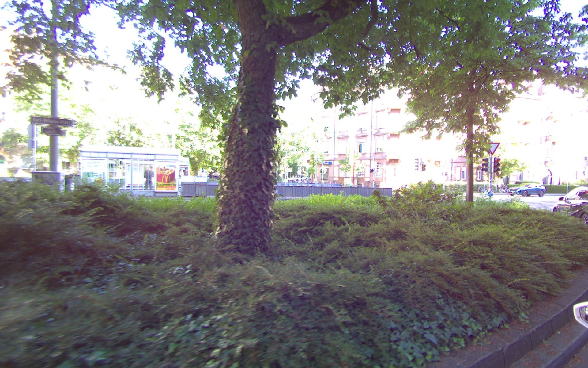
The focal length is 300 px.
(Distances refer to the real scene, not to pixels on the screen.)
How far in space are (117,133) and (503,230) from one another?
42756 mm

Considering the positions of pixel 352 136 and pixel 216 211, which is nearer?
pixel 216 211

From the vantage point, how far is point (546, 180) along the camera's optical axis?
54953mm

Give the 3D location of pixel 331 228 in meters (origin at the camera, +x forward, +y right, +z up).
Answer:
(5.02, 0.59, -0.67)

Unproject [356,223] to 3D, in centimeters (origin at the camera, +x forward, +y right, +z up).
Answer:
(618, 123, -73)

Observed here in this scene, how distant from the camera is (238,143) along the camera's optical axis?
12.7 feet

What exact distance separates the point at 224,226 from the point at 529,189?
151 feet

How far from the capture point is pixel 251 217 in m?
3.98

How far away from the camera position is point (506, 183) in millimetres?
45636

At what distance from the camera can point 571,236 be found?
5.66 metres

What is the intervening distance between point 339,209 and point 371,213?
0.68 m

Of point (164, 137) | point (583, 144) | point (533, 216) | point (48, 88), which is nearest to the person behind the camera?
point (533, 216)

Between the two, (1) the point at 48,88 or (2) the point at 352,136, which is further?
(2) the point at 352,136

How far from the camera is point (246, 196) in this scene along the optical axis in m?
3.88

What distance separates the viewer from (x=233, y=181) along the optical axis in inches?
151

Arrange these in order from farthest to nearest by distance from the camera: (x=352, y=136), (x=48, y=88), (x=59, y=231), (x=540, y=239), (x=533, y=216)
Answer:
(x=352, y=136)
(x=48, y=88)
(x=533, y=216)
(x=540, y=239)
(x=59, y=231)

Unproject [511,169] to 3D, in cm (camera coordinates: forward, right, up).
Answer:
(5226, 3731, 280)

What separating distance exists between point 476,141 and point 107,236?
11.1 m

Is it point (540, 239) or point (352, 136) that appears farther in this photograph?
point (352, 136)

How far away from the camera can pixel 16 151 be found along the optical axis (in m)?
42.3

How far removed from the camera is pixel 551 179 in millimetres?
54648

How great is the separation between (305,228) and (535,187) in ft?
148

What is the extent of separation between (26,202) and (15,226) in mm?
1522
